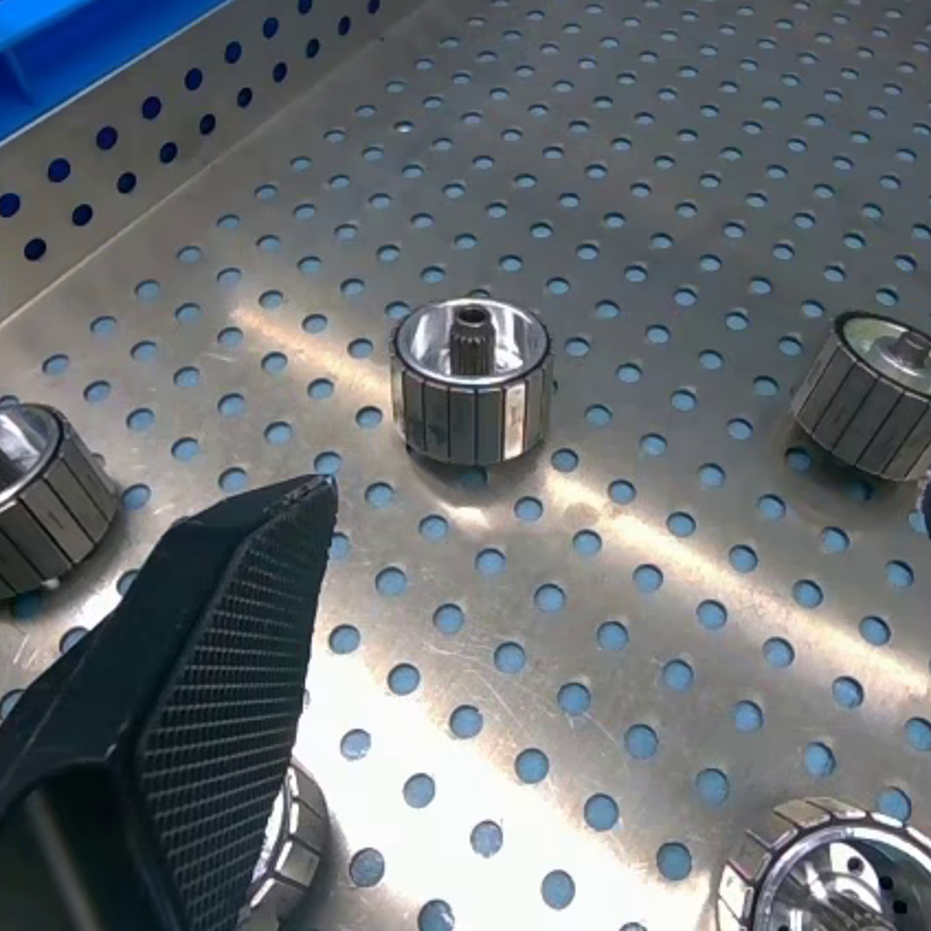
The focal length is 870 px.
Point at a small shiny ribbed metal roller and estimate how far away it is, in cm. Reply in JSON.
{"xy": [470, 359], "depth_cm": 19.5}
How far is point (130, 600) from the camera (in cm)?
6.8
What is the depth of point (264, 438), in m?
0.220
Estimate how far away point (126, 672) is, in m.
0.060
